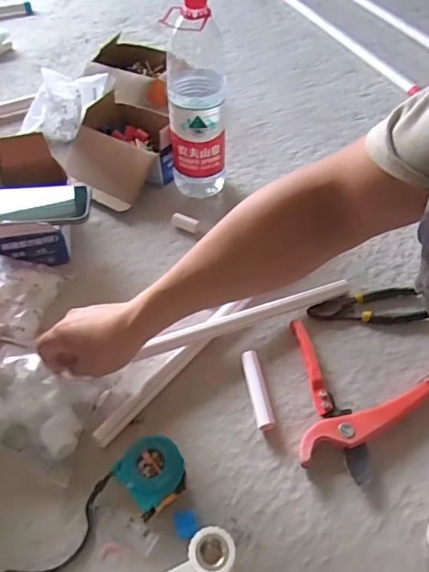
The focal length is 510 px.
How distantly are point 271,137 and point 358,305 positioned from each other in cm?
42.0

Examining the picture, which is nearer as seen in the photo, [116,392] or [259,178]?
[116,392]

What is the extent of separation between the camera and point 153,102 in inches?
40.62

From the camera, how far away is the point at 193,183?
84.2cm

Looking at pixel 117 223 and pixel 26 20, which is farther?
pixel 26 20

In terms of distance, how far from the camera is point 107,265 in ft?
2.497

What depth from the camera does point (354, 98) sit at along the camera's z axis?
1055 millimetres

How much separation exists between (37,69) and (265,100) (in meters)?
0.541

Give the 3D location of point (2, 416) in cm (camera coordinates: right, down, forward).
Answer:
(-23.7, 14.4, 58.4)

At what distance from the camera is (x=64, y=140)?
94.8 cm

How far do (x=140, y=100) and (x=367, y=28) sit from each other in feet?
2.175

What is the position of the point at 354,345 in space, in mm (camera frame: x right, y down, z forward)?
(177, 74, 663)

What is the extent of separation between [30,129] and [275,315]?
2.030 ft

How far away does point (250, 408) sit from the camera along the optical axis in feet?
2.017

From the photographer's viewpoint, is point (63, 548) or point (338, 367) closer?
point (63, 548)

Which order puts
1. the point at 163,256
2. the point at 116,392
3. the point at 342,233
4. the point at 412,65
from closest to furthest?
the point at 342,233, the point at 116,392, the point at 163,256, the point at 412,65

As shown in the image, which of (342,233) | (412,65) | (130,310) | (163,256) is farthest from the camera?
(412,65)

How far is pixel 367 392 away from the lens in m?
0.619

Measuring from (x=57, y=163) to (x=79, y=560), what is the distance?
570 mm

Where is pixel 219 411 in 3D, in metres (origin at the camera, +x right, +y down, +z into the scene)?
(0.005, 0.145, 0.613)

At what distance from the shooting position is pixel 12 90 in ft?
3.669

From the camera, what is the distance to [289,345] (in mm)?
671

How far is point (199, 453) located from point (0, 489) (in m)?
0.209
